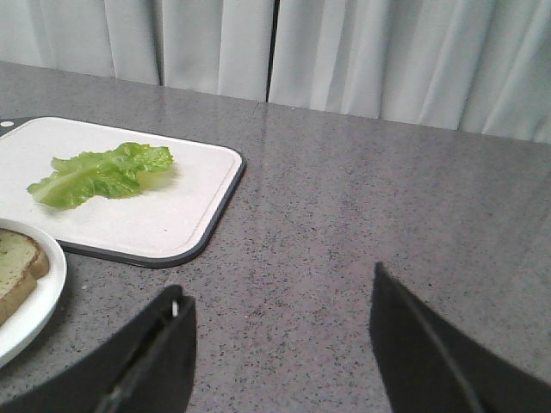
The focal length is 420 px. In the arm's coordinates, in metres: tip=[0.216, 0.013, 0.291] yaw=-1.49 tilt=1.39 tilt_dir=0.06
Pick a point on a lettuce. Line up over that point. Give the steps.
Lettuce: at (103, 172)
Going straight down, the gripper lands: below the image
Offset right in the image ≈ -0.182 m
Offset up in the image ≈ 0.335 m
Image right, in the arm's axes = (cos(yaw), sin(yaw)) = (cos(-1.49), sin(-1.49)) = (0.081, -0.997)
Image up, in the arm's axes = (-sin(yaw), cos(yaw)) = (0.997, 0.081)
Move = offset right × image right + offset up × image up = -0.182 × (0.081, -0.997) + 0.335 × (0.997, 0.081) = (0.319, 0.209) m
Goal = tip + move = (0.216, 0.013) + (0.319, 0.209) = (0.535, 0.222) m
Distance to move = √(0.319² + 0.209²) = 0.381 m
Already lined up (within 0.02 m)? 0.381 ≥ 0.02, so no
